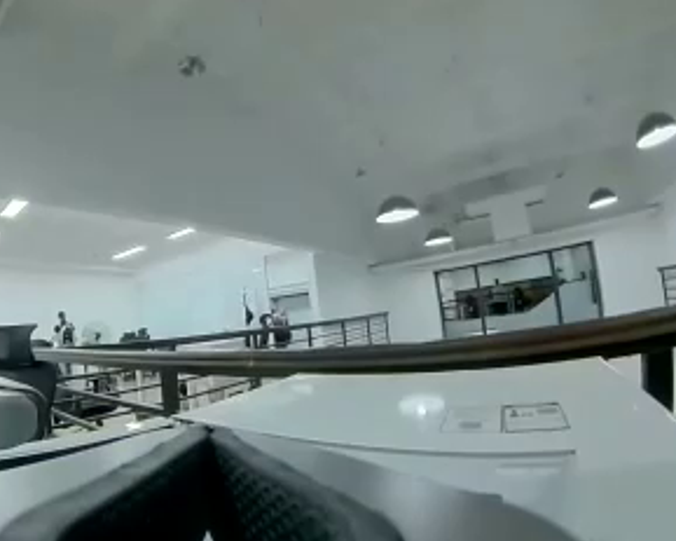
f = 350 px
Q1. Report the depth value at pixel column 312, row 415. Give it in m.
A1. 0.3

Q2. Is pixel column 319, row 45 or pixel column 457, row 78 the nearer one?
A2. pixel column 319, row 45

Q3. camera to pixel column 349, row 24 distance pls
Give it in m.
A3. 2.9

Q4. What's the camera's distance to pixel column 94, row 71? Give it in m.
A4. 2.2

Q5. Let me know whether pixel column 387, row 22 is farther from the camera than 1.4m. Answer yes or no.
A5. yes

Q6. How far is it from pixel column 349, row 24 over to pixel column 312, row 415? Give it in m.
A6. 3.4

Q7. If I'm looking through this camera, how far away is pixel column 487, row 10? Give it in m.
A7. 2.9

